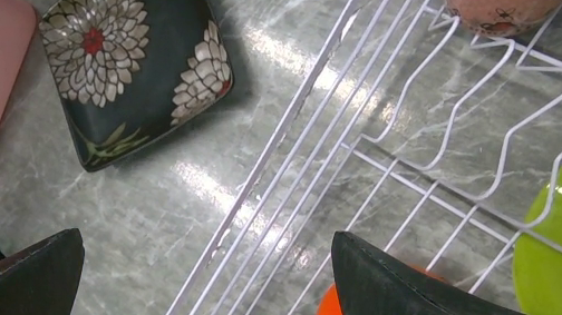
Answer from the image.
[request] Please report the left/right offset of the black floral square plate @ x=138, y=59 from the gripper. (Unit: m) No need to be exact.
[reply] 0.08 m left.
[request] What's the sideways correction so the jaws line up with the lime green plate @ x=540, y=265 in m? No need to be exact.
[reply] 0.19 m right.
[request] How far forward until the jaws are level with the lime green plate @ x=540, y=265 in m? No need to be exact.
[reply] ~0.05 m.
